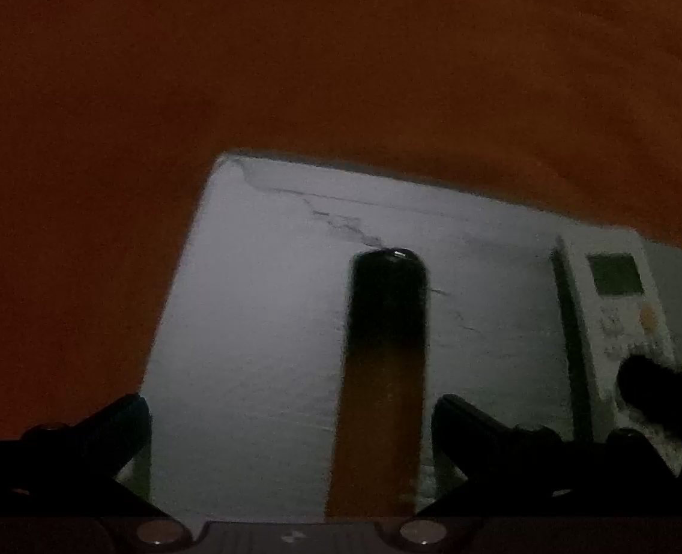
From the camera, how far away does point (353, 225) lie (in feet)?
0.628

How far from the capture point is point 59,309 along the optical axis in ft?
0.670

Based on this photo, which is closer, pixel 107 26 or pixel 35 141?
pixel 35 141

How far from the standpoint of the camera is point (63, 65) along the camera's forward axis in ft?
0.914

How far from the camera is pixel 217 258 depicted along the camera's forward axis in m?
0.182

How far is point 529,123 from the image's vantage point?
0.259 metres

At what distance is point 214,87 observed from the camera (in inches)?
10.37

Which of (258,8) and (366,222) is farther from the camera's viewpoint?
(258,8)

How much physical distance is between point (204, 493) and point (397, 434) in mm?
74

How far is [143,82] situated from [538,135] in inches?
10.37

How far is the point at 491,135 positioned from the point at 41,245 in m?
0.277

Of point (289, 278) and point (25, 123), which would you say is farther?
point (25, 123)

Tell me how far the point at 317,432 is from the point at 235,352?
4.4 cm

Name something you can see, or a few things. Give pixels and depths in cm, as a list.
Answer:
- orange cloth (117, 119): 25.4 cm
- remote (609, 311): 16.6 cm
- white flat board (249, 311): 17.4 cm

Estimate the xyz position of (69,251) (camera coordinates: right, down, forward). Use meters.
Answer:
(-0.151, -0.016, 0.217)

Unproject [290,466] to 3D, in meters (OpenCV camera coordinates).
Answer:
(-0.017, 0.069, 0.152)

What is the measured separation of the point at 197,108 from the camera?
256 millimetres

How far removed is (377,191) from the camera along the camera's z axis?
0.653ft
